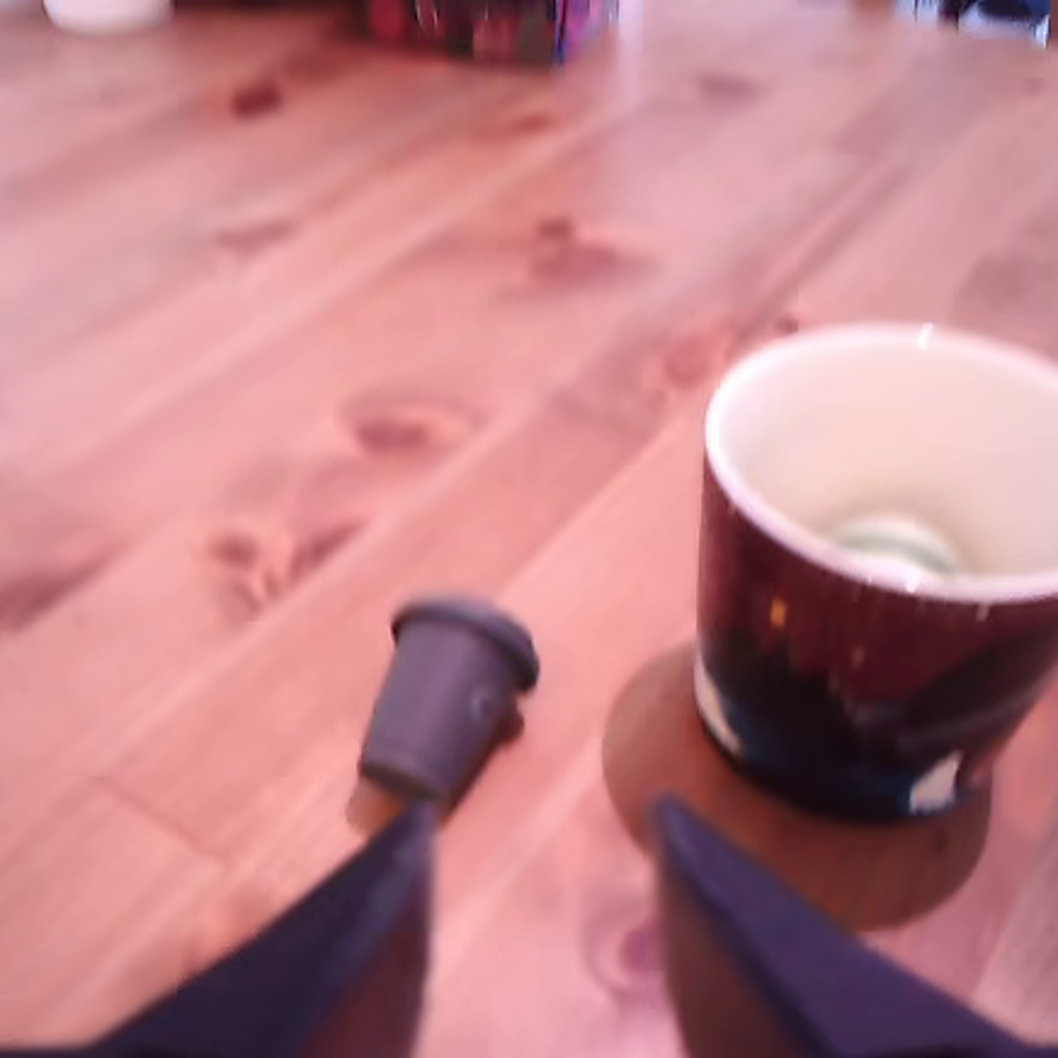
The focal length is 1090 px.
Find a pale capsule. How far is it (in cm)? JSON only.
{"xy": [894, 539], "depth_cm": 24.9}
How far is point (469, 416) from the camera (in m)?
0.351
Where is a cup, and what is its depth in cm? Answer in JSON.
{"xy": [913, 586], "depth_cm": 18.2}
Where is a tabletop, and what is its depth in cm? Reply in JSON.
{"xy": [76, 484], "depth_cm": 32.6}
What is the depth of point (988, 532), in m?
0.245
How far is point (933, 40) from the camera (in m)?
0.599
